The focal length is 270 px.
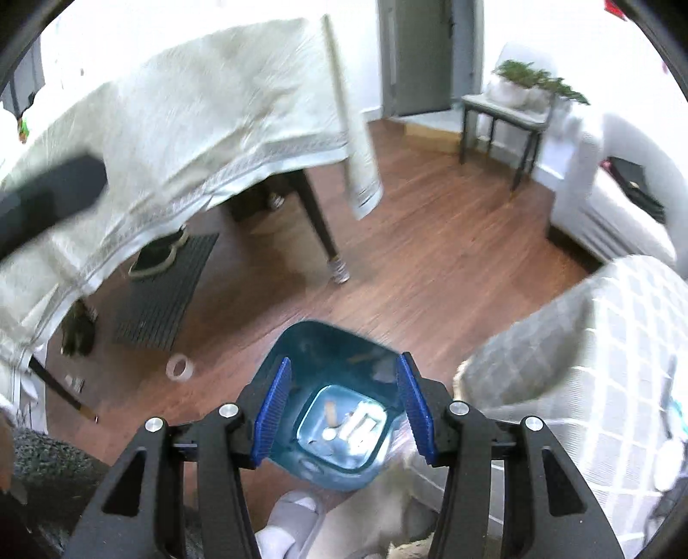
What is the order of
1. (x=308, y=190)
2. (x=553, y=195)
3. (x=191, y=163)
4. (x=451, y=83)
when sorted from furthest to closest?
(x=451, y=83)
(x=553, y=195)
(x=308, y=190)
(x=191, y=163)

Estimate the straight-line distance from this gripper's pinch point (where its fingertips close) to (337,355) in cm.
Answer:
38.3

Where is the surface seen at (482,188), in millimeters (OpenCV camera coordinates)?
(689, -503, 1115)

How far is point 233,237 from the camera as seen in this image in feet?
3.378

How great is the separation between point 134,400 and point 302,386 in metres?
0.615

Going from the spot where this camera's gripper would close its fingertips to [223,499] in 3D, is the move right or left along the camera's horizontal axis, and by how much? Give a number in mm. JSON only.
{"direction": "left", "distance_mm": 30}

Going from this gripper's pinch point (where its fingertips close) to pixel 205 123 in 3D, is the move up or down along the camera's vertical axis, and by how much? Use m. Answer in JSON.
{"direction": "up", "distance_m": 0.275}

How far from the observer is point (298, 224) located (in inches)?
40.71

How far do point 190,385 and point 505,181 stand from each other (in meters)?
1.681

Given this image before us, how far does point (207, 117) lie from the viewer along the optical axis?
0.281m

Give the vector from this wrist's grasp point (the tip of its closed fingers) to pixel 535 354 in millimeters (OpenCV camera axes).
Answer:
(176, 23, 62)

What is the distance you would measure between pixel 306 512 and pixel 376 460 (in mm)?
199

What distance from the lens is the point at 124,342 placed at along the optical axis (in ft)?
2.448

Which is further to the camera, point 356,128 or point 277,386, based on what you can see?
point 356,128

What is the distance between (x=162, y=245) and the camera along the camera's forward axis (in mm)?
962

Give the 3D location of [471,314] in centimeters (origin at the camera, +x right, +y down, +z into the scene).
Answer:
(37.7, 7.1, 71.7)

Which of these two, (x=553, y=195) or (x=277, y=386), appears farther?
(x=553, y=195)

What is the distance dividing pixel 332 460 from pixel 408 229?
2.657 ft

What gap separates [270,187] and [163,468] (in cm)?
114.4

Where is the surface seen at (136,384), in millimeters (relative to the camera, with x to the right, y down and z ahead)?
(-697, 318, 646)

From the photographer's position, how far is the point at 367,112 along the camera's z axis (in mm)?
1796

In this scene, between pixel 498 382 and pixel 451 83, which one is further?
pixel 451 83

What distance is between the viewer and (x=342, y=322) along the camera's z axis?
0.745 metres

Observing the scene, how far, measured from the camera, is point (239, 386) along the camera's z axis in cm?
64.4

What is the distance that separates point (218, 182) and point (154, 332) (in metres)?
0.711

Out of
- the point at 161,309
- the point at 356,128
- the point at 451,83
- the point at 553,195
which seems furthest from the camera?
the point at 451,83

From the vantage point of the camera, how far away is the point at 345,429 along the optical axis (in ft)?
1.789
